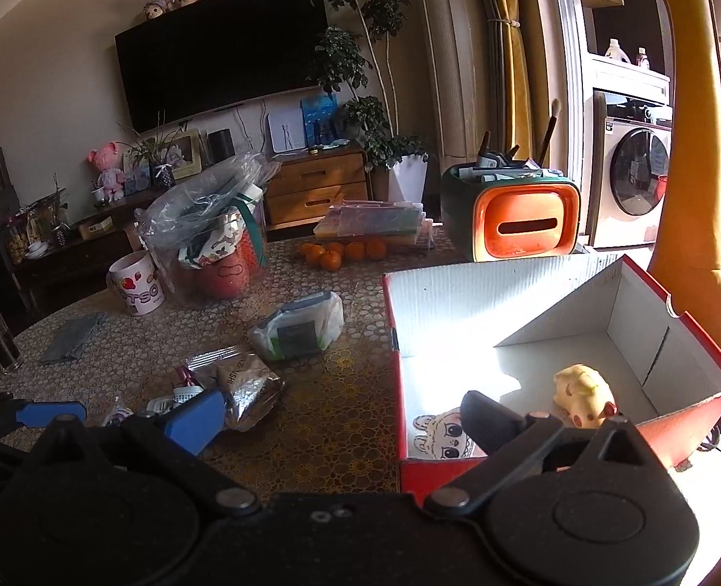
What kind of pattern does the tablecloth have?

Floral

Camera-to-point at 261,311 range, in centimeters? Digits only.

52.4

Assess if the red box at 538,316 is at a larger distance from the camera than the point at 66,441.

yes

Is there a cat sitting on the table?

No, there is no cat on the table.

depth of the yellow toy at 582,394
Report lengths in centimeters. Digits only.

25.8

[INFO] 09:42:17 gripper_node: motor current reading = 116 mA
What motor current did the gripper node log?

The logged motor current was 116 mA.

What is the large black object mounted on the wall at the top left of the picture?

It is a flat-screen television.

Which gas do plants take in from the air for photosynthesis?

Carbon dioxide

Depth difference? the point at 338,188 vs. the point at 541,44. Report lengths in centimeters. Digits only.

58.8

